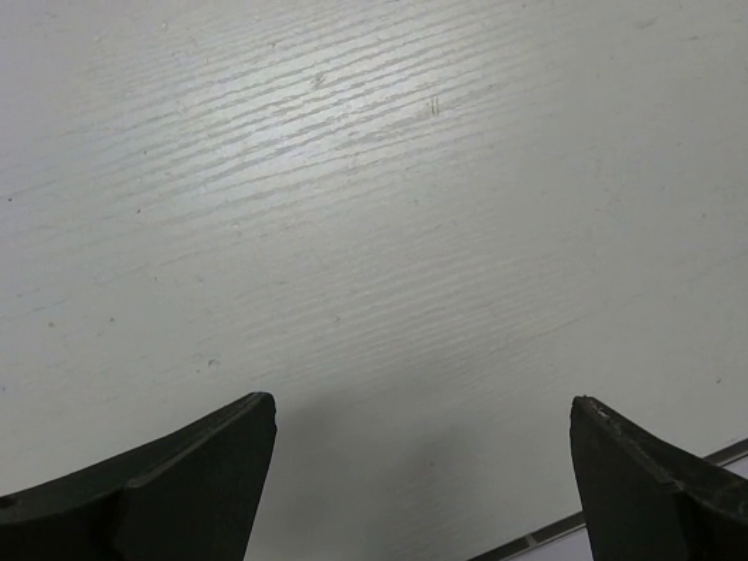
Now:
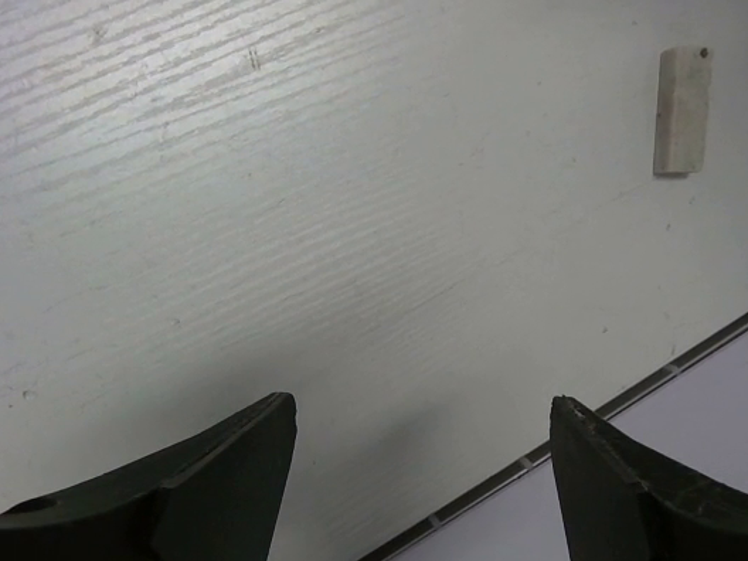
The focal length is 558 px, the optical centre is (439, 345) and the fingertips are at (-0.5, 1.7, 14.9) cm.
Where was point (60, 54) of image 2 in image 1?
[288, 94]
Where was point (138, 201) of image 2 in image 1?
[324, 215]
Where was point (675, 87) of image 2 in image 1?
out of view
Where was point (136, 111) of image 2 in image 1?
[336, 142]
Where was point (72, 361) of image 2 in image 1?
[251, 341]
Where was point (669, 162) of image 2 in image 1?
out of view
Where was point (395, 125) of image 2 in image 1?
[544, 171]
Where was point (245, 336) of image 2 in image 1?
[391, 340]
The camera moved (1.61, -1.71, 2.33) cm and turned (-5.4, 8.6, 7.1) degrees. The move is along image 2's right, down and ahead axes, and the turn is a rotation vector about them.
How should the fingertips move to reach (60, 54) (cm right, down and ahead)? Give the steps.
Same point in image 1: (288, 94)
Lens distortion: small
Without the rotation = (288, 94) rotated by (5.4, -8.6, -7.1) degrees = (146, 39)
Shift in x = 146 − 60 = 86 px
Pixels from centre = 146 − 439 = -293 px
Depth = (focal length × move right − pixels from centre × move ahead) / shift = (558 × 1.61 − (-293) × 2.33) / 86 = (898.38 − (-682.69)) / 86 = 1581.07 / 86 = 18.4 cm
Right of the camera ≈ -12.7 cm
Down from the camera ≈ -9.7 cm
Offset = (right, down, depth) − fingertips = (-12.7, -9.7, 18.4) − (-0.5, 1.7, 14.9) = (-12.2, -11.4, 3.5) cm
Is that point where the fingertips would close? no
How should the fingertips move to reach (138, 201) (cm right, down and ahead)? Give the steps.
Same point in image 1: (324, 215)
Lens distortion: small
Without the rotation = (324, 215) rotated by (5.4, -8.6, -7.1) degrees = (209, 173)
Shift in x = 209 − 138 = 71 px
Pixels from centre = 209 − 439 = -230 px
Depth = (focal length × move right − pixels from centre × move ahead) / shift = (558 × 1.61 − (-230) × 2.33) / 71 = (898.38 − (-535.9)) / 71 = 1434.28 / 71 = 20.2 cm
Right of the camera ≈ -11.1 cm
Down from the camera ≈ -5.2 cm
Offset = (right, down, depth) − fingertips = (-11.1, -5.2, 20.2) − (-0.5, 1.7, 14.9) = (-10.6, -6.9, 5.3) cm
Is that point where the fingertips would close? no
